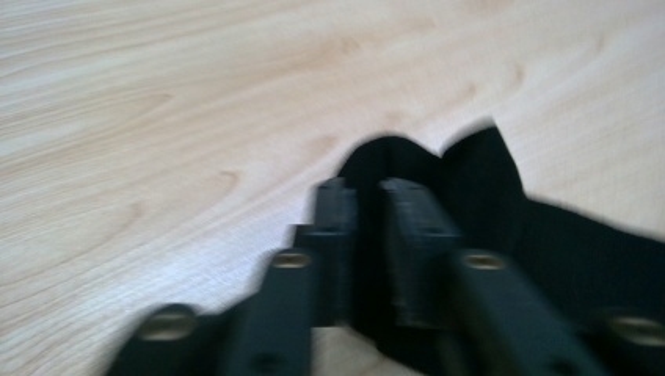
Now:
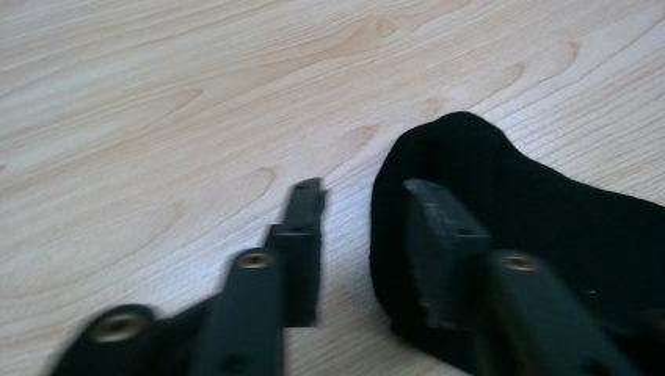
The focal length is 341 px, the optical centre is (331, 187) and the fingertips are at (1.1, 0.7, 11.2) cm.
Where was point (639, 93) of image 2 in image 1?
[574, 119]
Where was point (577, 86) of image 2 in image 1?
[522, 110]
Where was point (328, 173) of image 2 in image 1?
[289, 179]
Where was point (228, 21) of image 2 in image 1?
[201, 32]
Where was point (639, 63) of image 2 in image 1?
[575, 93]
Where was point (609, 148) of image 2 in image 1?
[548, 166]
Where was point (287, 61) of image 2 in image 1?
[256, 73]
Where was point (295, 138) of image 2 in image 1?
[259, 145]
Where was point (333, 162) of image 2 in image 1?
[293, 168]
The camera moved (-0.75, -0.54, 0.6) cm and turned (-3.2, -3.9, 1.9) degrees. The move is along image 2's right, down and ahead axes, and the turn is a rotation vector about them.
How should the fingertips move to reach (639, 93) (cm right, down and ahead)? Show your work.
Same point in image 1: (574, 119)
Lens distortion: small
With the camera's turn undone = (574, 119) rotated by (3.2, 3.9, -1.9) degrees = (612, 86)
Parallax in x = 612 − 639 = -27 px
Pixels from centre = 612 − 331 = 281 px
Depth = (focal length × move right − pixels from centre × move ahead) ÷ parallax = (341 × (-0.75) − 281 × 0.6) ÷ (-27) = (-255.75 − 168.6) ÷ (-27) = -424.35 ÷ (-27) = 15.7 cm
Right of the camera = (x − centre x) × depth ÷ focal length = (639 − 331) × 15.7 ÷ 341 = 14.2 cm
Down from the camera = (y − centre y) × depth ÷ focal length = (93 − 187) × 15.7 ÷ 341 = -4.3 cm
Offset = (right, down, depth) − fingertips = (14.2, -4.3, 15.7) − (1.1, 0.7, 11.2) = (13.1, -5.0, 4.5) cm
If I closed now, would that point be between the fingertips? no
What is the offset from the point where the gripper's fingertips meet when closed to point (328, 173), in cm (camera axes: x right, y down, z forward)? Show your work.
Same point in image 1: (289, 179)
Lens distortion: small
With the camera's turn undone = (289, 179) rotated by (3.2, 3.9, -1.9) degrees = (312, 161)
Parallax in x = 312 − 328 = -16 px
Pixels from centre = 312 − 331 = -19 px
Depth = (focal length × move right − pixels from centre × move ahead) ÷ parallax = (341 × (-0.75) − (-19) × 0.6) ÷ (-16) = (-255.75 − (-11.4)) ÷ (-16) = -244.35 ÷ (-16) = 15.3 cm
Right of the camera = (x − centre x) × depth ÷ focal length = (328 − 331) × 15.3 ÷ 341 = -0.1 cm
Down from the camera = (y − centre y) × depth ÷ focal length = (173 − 187) × 15.3 ÷ 341 = -0.6 cm
Offset = (right, down, depth) − fingertips = (-0.1, -0.6, 15.3) − (1.1, 0.7, 11.2) = (-1.2, -1.3, 4.1) cm
If I closed now, would that point be between the fingertips? no
